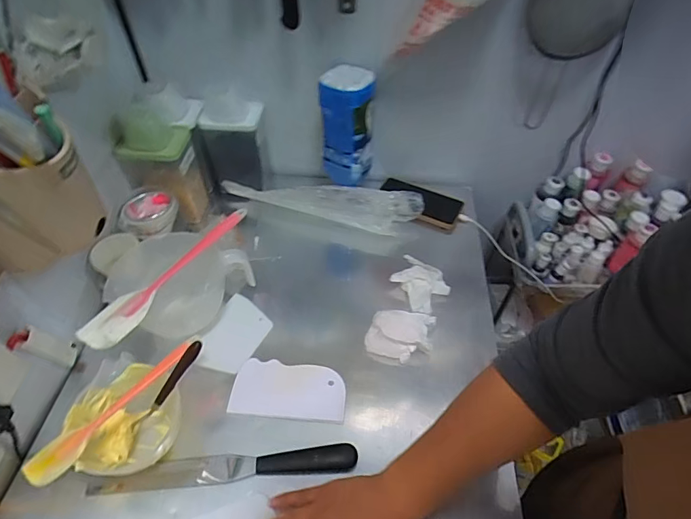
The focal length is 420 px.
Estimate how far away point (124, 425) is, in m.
0.474
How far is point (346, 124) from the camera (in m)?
0.685
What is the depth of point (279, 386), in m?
0.564
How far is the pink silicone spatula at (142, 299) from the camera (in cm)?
56.8
